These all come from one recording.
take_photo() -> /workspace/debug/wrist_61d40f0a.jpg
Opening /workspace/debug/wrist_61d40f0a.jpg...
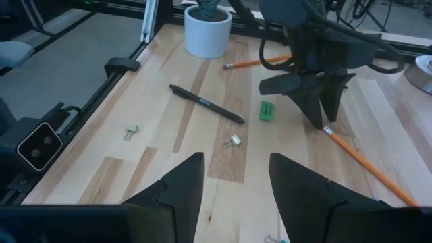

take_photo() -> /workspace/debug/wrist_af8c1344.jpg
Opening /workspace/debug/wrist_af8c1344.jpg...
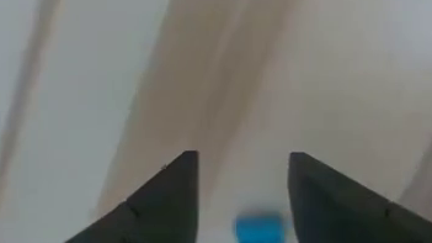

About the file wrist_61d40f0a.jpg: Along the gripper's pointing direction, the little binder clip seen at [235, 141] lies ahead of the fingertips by 18.5 cm.
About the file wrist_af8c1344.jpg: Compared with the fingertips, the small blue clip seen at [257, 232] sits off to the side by 0.6 cm to the right.
